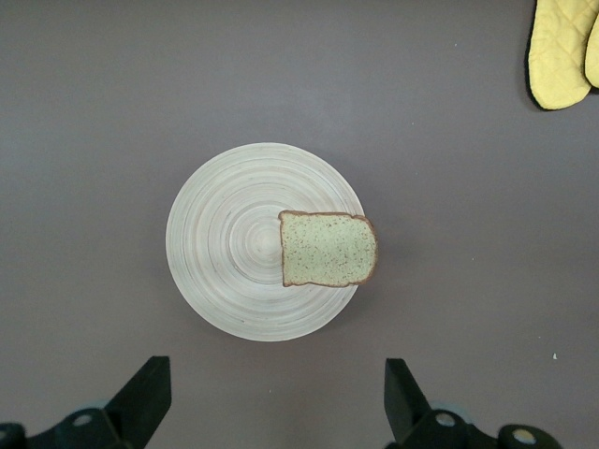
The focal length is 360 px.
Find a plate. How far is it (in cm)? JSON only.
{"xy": [234, 281], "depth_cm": 56.9}
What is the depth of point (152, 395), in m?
0.132
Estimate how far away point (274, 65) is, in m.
0.534
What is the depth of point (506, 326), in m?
0.596
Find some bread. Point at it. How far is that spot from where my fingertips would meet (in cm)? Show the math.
Where the fingertips would meet: pixel (279, 365), depth ≈ 16.4 cm
Bread: pixel (328, 248), depth ≈ 52.9 cm
Ahead = object depth - fingertip depth = 52.9 - 16.4 = 36.5 cm
Right of the fingertips ≈ 4.8 cm
Down from the fingertips ≈ -3.3 cm
Straight-line distance = √(ahead² + right² + down²) = √(36.5² + 4.8² + (-3.3)²) = 37.0 cm
